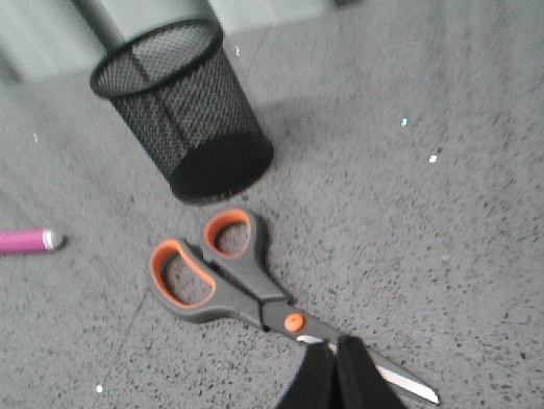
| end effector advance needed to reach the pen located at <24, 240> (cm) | 26 |
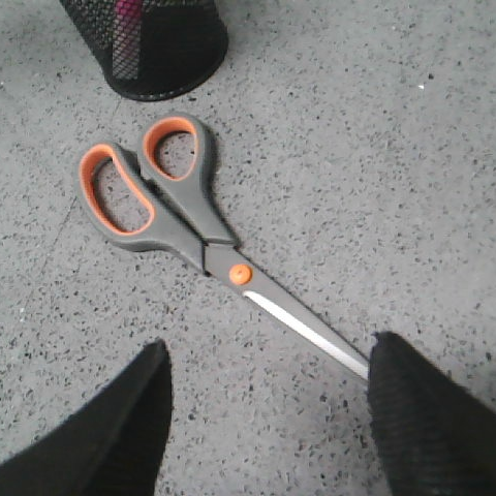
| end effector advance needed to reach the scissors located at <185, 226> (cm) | 14 |
